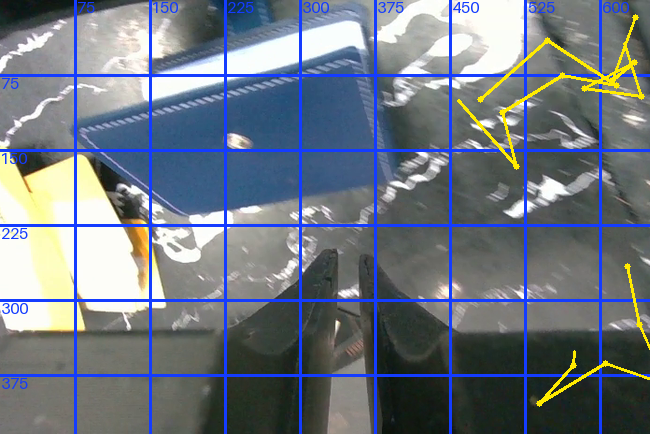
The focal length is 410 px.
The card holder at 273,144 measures 74 millimeters across.
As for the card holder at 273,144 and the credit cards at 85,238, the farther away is the credit cards.
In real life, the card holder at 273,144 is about 105 millimeters long.
